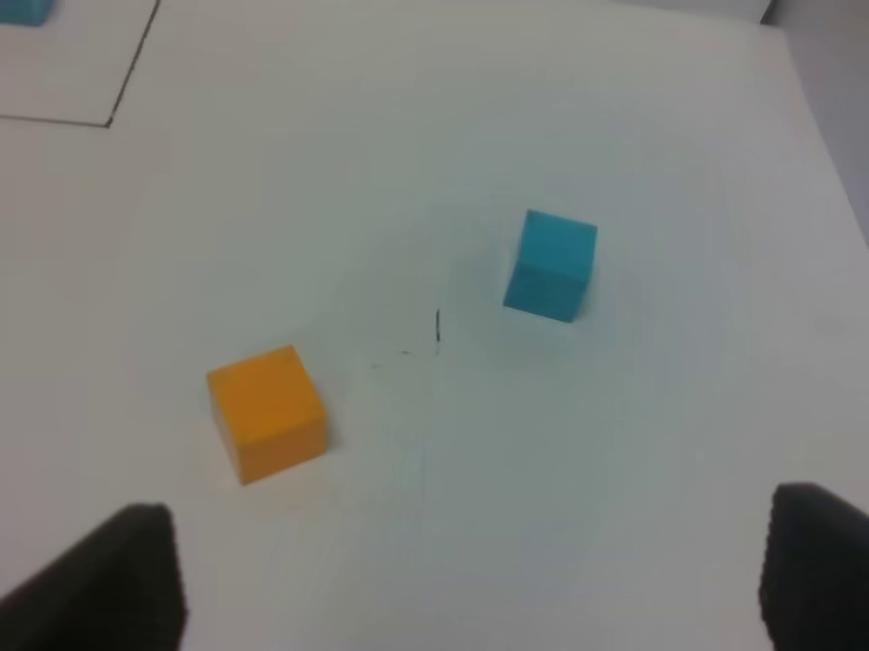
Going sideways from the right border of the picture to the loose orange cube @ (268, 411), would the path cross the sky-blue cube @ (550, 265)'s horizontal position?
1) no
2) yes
2
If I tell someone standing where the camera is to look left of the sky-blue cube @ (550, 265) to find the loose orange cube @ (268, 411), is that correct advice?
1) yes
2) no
1
